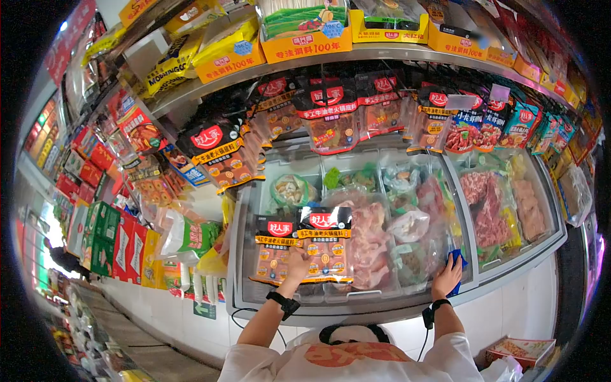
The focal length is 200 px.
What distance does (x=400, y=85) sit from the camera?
45.6cm

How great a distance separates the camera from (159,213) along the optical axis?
1.136m

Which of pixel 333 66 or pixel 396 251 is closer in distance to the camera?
pixel 333 66

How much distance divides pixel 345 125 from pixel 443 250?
0.702 meters

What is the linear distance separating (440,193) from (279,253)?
0.755m

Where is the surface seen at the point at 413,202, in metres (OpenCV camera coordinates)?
(0.477, 0.059, 0.830)

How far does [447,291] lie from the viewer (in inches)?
17.80

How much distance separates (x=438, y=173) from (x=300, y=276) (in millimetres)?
796

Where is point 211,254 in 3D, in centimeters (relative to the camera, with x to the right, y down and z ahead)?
(-40.2, 26.0, 67.8)

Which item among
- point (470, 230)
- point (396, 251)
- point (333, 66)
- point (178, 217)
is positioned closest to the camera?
point (333, 66)

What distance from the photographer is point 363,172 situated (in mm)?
967

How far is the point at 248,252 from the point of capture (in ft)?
2.367

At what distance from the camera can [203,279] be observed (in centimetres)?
107.1

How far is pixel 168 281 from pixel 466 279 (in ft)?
5.176

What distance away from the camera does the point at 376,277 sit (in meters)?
0.694

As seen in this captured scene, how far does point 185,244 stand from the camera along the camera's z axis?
76.9 centimetres

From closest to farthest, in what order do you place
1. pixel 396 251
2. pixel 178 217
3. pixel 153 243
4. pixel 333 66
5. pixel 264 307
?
pixel 264 307 → pixel 333 66 → pixel 396 251 → pixel 178 217 → pixel 153 243

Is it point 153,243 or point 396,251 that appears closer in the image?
point 396,251

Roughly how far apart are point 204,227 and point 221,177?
1.611ft

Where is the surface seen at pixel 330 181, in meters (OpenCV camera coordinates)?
(0.091, -0.039, 0.984)

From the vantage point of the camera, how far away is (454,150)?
56.2 centimetres

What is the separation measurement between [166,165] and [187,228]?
1.138 feet

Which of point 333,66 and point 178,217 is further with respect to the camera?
point 178,217
